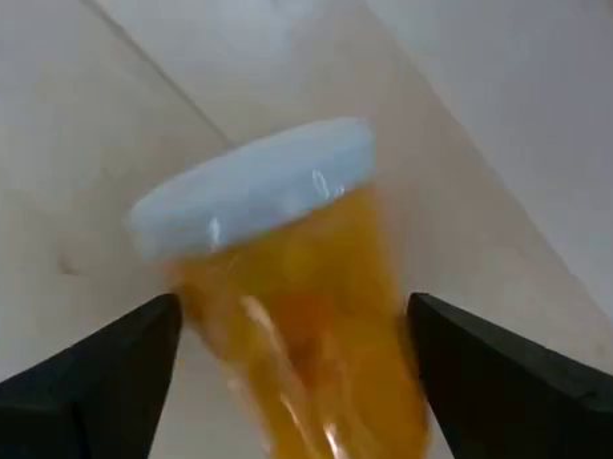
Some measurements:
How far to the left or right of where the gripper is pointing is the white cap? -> 1.1 centimetres to the left
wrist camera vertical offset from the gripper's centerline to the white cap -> 3.3 centimetres up
